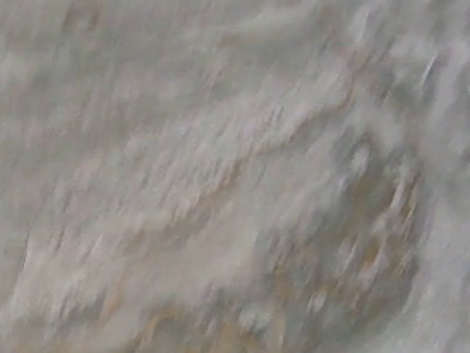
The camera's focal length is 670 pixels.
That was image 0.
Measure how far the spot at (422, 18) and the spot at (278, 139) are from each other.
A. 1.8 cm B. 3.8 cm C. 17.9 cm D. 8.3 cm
D. 8.3 cm
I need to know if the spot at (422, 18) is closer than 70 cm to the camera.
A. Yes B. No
A. Yes
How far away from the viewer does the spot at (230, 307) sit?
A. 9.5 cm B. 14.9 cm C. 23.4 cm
C. 23.4 cm
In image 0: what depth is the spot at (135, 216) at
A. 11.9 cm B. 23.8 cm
B. 23.8 cm
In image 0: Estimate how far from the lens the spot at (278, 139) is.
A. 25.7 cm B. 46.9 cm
A. 25.7 cm
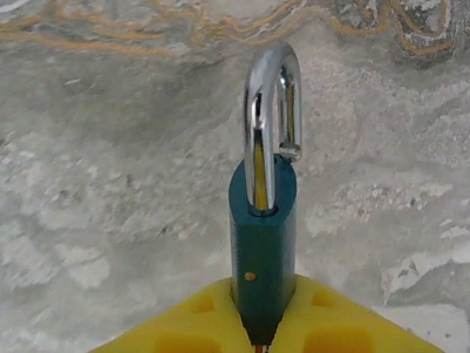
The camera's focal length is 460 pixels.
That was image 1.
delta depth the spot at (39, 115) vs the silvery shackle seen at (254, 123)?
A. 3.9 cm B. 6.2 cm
B. 6.2 cm
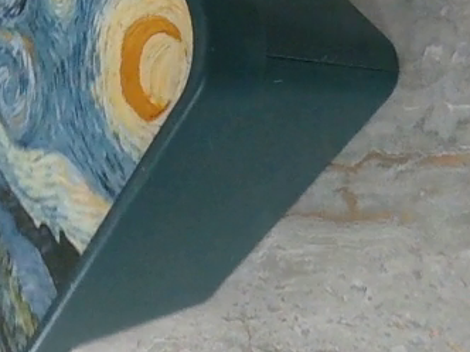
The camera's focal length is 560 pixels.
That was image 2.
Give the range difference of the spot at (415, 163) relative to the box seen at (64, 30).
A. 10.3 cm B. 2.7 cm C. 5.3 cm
B. 2.7 cm
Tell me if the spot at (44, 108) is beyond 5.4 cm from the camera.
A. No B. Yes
B. Yes
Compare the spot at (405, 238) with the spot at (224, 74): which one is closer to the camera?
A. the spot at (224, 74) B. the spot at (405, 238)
A. the spot at (224, 74)
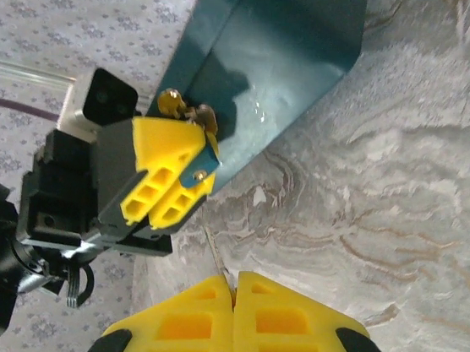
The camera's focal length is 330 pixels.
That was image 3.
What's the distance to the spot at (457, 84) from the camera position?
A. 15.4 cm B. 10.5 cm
A. 15.4 cm
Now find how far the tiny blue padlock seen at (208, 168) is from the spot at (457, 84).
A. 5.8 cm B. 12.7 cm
B. 12.7 cm
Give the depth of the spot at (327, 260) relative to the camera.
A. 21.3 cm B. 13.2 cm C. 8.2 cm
A. 21.3 cm
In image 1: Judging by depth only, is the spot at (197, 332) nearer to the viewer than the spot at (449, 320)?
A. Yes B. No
A. Yes
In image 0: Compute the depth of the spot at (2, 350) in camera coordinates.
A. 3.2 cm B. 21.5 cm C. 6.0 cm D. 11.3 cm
B. 21.5 cm
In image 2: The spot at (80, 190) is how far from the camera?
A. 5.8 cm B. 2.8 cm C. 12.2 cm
C. 12.2 cm
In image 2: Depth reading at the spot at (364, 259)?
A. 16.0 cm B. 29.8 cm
A. 16.0 cm
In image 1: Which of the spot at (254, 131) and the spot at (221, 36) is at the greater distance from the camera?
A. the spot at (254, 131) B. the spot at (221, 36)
B. the spot at (221, 36)
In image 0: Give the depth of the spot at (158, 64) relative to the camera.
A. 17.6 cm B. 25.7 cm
B. 25.7 cm
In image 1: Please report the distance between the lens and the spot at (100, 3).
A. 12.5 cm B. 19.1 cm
A. 12.5 cm
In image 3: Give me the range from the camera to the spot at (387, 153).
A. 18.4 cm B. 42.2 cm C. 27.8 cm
A. 18.4 cm
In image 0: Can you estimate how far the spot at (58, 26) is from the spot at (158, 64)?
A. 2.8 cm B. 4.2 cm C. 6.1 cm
B. 4.2 cm
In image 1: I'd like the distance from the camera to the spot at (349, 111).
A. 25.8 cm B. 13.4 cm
B. 13.4 cm
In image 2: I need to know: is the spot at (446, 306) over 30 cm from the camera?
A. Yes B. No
B. No
